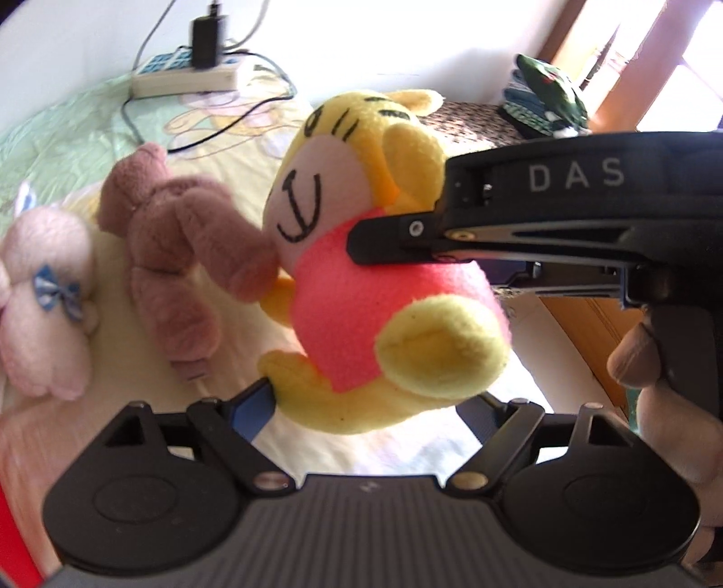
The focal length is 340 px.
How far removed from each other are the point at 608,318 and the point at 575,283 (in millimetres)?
1278

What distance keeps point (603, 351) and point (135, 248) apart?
1476 millimetres

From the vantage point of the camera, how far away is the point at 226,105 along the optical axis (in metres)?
0.321

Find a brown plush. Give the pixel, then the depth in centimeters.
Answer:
[180,261], 16.0 centimeters

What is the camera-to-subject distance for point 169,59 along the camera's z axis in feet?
1.002

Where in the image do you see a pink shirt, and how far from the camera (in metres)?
(388,289), 0.112 metres

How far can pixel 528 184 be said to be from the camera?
0.058 metres

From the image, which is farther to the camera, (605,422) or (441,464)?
(441,464)

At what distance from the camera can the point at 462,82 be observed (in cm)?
80.0

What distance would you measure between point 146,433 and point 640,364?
14.1 centimetres

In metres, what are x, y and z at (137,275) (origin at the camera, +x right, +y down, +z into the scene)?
(-0.133, -0.014, 0.156)

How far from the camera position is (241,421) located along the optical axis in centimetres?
10.4

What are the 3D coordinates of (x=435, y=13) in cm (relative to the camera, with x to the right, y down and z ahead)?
(14.5, -66.1, 55.5)

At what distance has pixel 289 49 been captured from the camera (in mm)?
488

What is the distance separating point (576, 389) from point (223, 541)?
146.8 centimetres

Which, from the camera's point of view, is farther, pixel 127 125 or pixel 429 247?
pixel 127 125

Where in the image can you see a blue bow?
(45, 293)

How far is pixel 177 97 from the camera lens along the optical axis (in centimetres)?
31.4

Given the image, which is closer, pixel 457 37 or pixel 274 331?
pixel 274 331

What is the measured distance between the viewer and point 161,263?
0.156 m
